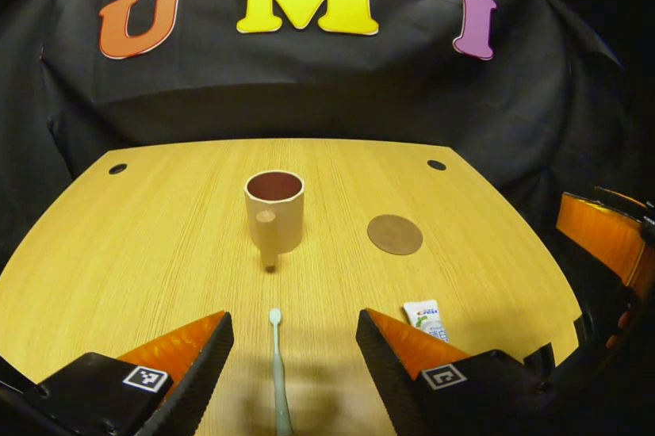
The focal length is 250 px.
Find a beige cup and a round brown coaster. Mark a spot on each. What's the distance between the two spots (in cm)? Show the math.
Beige cup: pixel (273, 189), depth ≈ 31.9 cm
Round brown coaster: pixel (396, 236), depth ≈ 33.6 cm
Difference across the image ≈ 18.7 cm
Depth difference = 33.6 - 31.9 = 1.7 cm
Total distance = sqrt(difference across the image^2 + depth difference^2) = sqrt(18.7^2 + 1.7^2) = 18.8 cm
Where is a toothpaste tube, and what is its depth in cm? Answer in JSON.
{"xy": [421, 310], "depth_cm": 22.8}
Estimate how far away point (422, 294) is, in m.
0.260
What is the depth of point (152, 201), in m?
0.385
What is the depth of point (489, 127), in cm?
54.3
